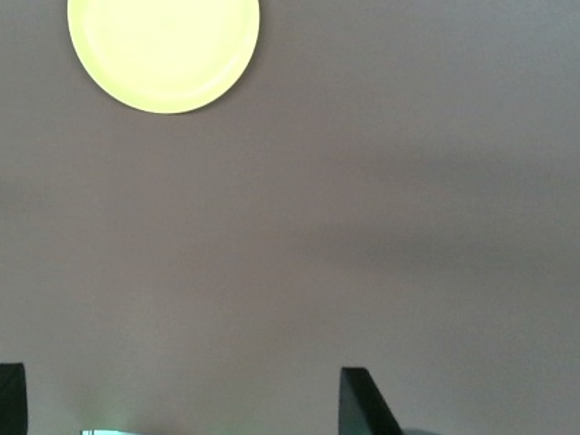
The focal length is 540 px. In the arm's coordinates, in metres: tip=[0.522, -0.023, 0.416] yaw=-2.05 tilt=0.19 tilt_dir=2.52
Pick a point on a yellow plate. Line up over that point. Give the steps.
Yellow plate: at (163, 8)
Where the gripper would land: (219, 125)
Gap right in the picture ≈ -0.054 m
Gap up in the picture ≈ 0.117 m
Picture right, in the arm's axes = (cos(yaw), sin(yaw)) = (cos(-2.05), sin(-2.05)) = (-0.461, -0.887)
Picture up, in the arm's axes = (-sin(yaw), cos(yaw)) = (0.887, -0.461)
Move = gap right * picture right + gap up * picture up = -0.054 * (-0.461, -0.887) + 0.117 * (0.887, -0.461) = (0.129, -0.006) m
Target = tip + move = (0.522, -0.023) + (0.129, -0.006) = (0.651, -0.029) m
Distance to move = sqrt(0.129^2 + (-0.006)^2) = 0.129 m
Lined up already (within 0.02 m)? 0.129 >= 0.02, so no
